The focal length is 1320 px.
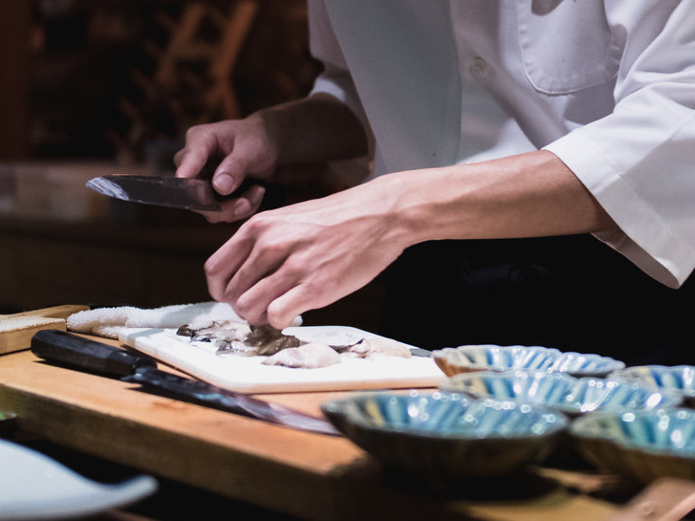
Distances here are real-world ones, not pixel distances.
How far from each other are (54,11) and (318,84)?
4503mm

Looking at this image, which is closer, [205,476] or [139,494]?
[139,494]

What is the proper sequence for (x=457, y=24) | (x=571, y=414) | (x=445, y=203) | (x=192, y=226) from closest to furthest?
(x=571, y=414), (x=445, y=203), (x=457, y=24), (x=192, y=226)

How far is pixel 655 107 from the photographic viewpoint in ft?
4.52

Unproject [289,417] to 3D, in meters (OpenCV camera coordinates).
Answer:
(-0.05, 0.13, 1.12)

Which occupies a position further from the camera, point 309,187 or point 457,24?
point 309,187

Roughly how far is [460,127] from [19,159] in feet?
13.1

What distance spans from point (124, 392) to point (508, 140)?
645 mm

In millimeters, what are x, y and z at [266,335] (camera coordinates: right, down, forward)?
(-87, 79, 1417)

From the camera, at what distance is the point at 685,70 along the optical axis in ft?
4.60

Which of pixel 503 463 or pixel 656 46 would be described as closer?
pixel 503 463

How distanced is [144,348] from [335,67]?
31.8 inches

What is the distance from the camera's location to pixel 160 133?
5.30 meters

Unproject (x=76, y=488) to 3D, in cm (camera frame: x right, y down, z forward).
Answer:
(-17, 14, 84)

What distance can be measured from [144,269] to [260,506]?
10.6 ft

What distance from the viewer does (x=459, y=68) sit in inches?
70.2

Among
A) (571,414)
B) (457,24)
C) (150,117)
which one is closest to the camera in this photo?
(571,414)

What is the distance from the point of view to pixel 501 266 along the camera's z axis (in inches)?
64.4

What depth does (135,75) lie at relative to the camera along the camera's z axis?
5.44 m

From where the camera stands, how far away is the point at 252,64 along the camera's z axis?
577 centimetres

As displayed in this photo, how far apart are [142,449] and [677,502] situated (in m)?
0.51

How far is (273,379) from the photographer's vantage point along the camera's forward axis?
129cm

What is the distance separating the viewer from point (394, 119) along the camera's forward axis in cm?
185
